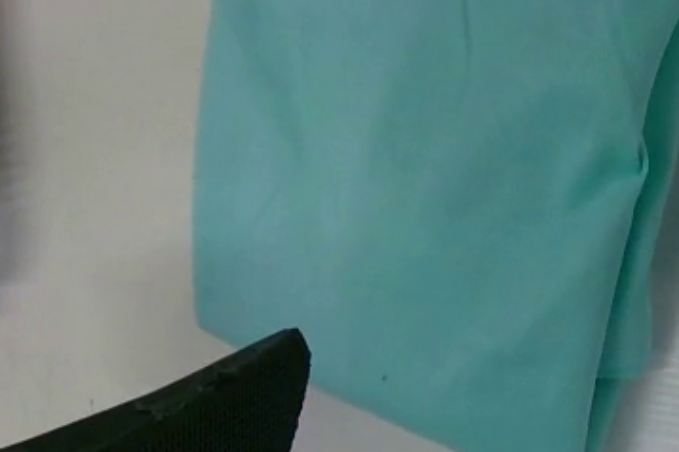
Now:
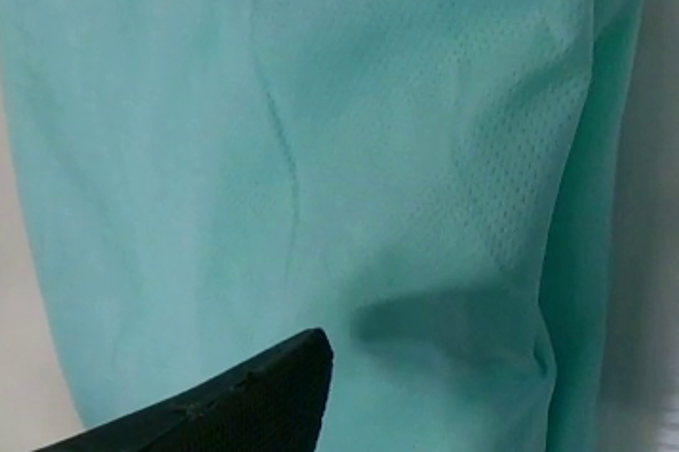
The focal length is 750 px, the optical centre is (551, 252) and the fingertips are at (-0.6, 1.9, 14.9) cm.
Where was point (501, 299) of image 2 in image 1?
[620, 119]
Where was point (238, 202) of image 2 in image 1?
[420, 70]
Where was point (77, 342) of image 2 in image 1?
[217, 215]
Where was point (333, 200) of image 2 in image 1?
[502, 61]
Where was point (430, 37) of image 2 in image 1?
out of view
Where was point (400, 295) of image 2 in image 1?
[548, 122]
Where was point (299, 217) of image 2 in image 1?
[470, 76]
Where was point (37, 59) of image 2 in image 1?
out of view
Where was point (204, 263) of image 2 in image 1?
[377, 120]
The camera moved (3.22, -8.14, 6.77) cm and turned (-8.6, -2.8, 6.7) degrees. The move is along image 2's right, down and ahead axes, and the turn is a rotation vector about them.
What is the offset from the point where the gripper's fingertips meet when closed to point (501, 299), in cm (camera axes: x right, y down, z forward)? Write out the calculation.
Same point in image 1: (620, 119)
Lens distortion: small
Corrected for the turn = (620, 119) rotated by (8.6, 2.8, -6.7) degrees = (637, -12)
Disparity in y = -12 − 299 = -311 px
Pixels from centre = -12 − 252 = -264 px
Depth = (focal length × move down − pixels from centre × move ahead) ÷ disparity = (750 × (-8.14) − (-264) × 6.77) ÷ (-311) = (-6105 − (-1787.28)) ÷ (-311) = -4317.72 ÷ (-311) = 13.9 cm
Right of the camera = (x − centre x) × depth ÷ focal length = (501 − 551) × 13.9 ÷ 750 = -0.9 cm
Down from the camera = (y − centre y) × depth ÷ focal length = (299 − 252) × 13.9 ÷ 750 = 0.9 cm
Offset = (right, down, depth) − fingertips = (-0.9, 0.9, 13.9) − (-0.6, 1.9, 14.9) = (-0.3, -1.0, -1.0) cm
Between the fingers? maybe
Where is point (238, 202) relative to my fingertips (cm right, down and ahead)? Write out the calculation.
Same point in image 1: (420, 70)
Lens distortion: small
Corrected for the turn = (420, 70) rotated by (8.6, 2.8, -6.7) degrees = (424, -37)
Disparity in y = -37 − 202 = -239 px
Pixels from centre = -37 − 252 = -289 px
Depth = (focal length × move down − pixels from centre × move ahead) ÷ disparity = (750 × (-8.14) − (-289) × 6.77) ÷ (-239) = (-6105 − (-1956.53)) ÷ (-239) = -4148.47 ÷ (-239) = 17.4 cm
Right of the camera = (x − centre x) × depth ÷ focal length = (238 − 551) × 17.4 ÷ 750 = -7.3 cm
Down from the camera = (y − centre y) × depth ÷ focal length = (202 − 252) × 17.4 ÷ 750 = -1.2 cm
Offset = (right, down, depth) − fingertips = (-7.3, -1.2, 17.4) − (-0.6, 1.9, 14.9) = (-6.7, -3.1, 2.5) cm
Between the fingers? no
